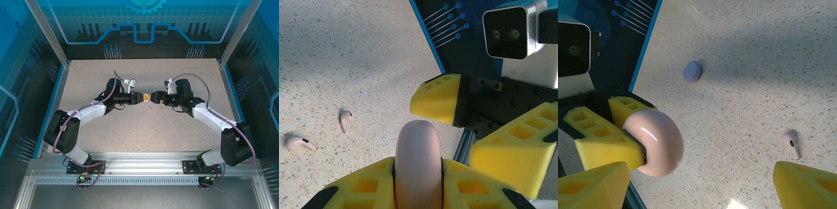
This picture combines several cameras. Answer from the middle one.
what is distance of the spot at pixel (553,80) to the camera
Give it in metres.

0.141 m.

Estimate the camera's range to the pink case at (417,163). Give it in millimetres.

68 mm.

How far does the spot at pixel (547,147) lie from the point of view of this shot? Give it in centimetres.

8.2 cm.

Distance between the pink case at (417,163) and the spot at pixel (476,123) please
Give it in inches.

5.6 in.

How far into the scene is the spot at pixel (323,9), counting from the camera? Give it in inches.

11.3 in.

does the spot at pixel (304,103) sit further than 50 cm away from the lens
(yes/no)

No.

